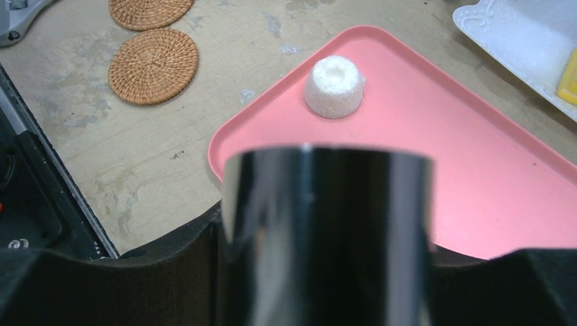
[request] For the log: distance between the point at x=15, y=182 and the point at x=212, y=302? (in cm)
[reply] 29.2 cm.
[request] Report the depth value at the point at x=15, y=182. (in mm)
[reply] 269 mm.
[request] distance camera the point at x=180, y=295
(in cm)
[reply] 6.8 cm.
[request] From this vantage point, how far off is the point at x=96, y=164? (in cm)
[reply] 28.3 cm.
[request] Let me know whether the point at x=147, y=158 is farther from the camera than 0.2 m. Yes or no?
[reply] Yes.
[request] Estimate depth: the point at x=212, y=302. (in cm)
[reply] 9.3 cm.
